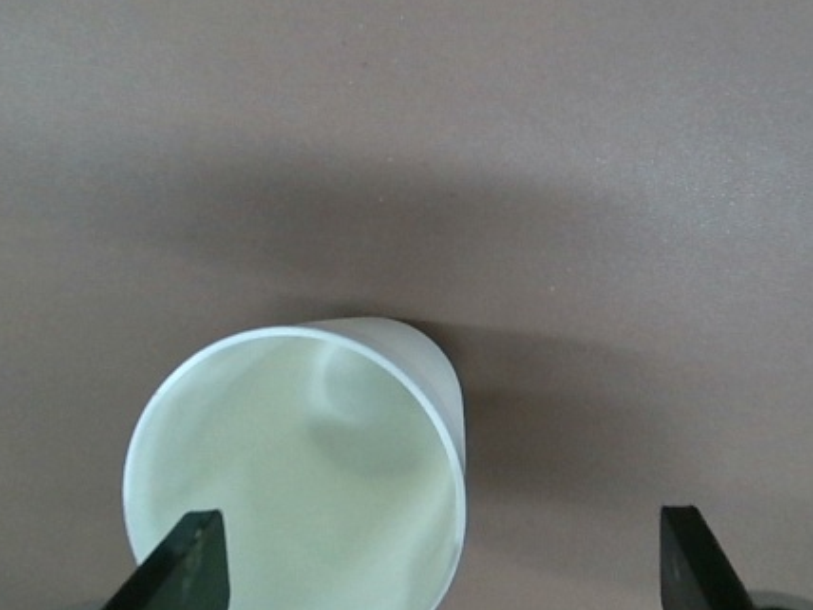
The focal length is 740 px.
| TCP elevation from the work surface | 7 centimeters |
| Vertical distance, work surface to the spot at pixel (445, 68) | 0 centimeters |
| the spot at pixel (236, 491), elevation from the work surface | 5 centimeters |
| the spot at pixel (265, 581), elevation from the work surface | 6 centimeters |
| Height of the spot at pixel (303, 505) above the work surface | 3 centimeters |
